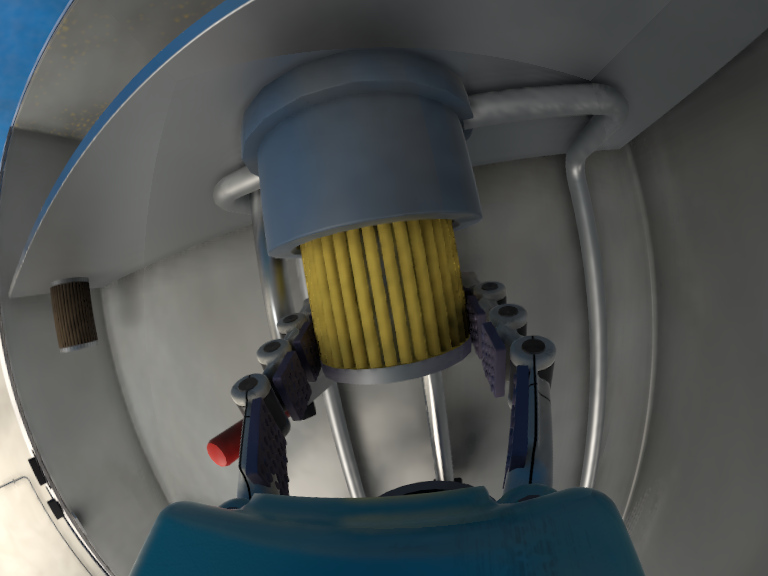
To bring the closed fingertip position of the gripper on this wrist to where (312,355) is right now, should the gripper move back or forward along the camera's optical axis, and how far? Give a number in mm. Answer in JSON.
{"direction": "back", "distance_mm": 19}

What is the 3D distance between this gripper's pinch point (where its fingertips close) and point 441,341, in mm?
42

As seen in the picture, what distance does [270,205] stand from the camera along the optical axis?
105 millimetres

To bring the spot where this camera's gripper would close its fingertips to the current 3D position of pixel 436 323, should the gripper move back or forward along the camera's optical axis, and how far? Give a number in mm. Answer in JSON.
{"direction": "back", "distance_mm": 41}

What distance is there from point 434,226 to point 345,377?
6.7 cm

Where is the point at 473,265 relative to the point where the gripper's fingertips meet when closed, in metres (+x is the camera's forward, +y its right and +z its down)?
(0.093, 0.069, -0.032)

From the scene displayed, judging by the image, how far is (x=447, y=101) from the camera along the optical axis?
100mm

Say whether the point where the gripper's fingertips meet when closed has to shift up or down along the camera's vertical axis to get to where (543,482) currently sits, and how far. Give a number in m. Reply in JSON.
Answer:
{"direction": "down", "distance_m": 0.029}

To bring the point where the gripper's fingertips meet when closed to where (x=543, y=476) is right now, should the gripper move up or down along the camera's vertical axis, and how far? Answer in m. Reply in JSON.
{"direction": "down", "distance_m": 0.028}

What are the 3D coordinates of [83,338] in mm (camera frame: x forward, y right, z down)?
(275, -418, 70)

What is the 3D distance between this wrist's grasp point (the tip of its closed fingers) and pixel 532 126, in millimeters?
145

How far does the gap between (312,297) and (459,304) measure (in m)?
0.059

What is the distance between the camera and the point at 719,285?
0.109 m

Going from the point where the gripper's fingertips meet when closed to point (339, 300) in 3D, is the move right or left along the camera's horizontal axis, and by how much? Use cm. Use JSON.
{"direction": "left", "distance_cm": 2.0}

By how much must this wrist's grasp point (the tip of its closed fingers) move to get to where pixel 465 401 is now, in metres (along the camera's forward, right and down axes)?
(0.104, 0.069, 0.087)

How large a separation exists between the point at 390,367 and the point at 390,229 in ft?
0.158

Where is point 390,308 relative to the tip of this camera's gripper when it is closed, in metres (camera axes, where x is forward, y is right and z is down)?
(-0.041, -0.002, -0.007)

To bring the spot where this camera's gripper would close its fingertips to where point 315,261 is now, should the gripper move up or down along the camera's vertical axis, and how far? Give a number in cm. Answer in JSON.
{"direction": "up", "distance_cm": 2.4}

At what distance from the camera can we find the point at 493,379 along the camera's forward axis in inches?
3.83

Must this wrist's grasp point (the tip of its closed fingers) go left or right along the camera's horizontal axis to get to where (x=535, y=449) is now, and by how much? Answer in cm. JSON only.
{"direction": "right", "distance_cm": 3.0}
